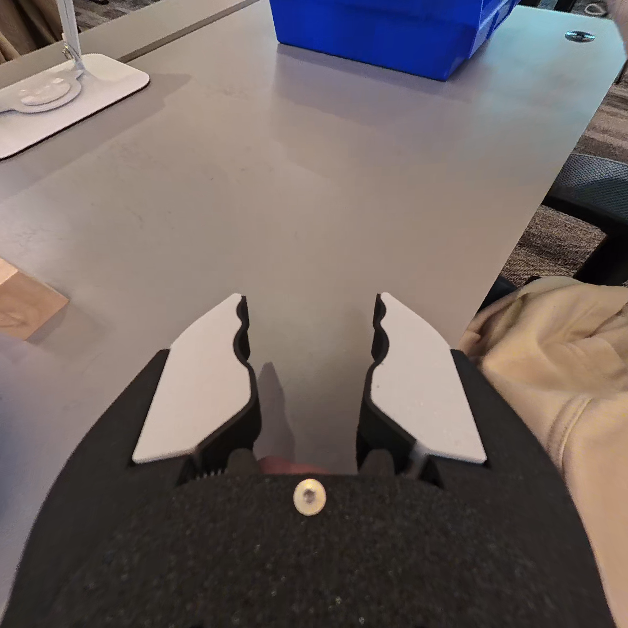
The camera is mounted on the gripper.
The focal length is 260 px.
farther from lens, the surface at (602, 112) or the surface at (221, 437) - the surface at (602, 112)
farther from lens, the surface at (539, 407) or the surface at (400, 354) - the surface at (539, 407)
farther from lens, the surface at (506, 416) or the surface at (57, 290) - the surface at (57, 290)
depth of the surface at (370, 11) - 12.1 inches
